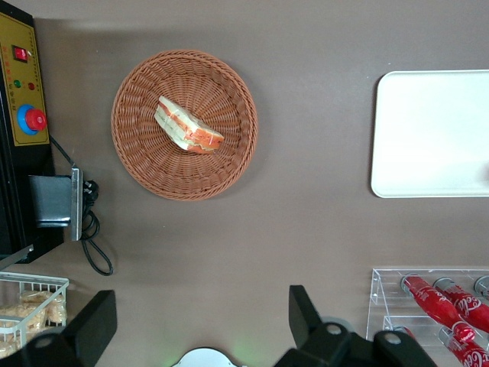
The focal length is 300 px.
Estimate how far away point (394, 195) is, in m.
0.656
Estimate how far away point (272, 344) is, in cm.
73.8
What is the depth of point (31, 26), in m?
0.587
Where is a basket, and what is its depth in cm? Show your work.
Location: (194, 79)
Endpoints: (184, 50), (184, 199)
Size in pixels = 199 - 50 = 149 px
True size ~ 29.0 cm
Distance from the camera = focal length * true size / size in pixels = 300 * 29.0 / 149 = 58.4 cm
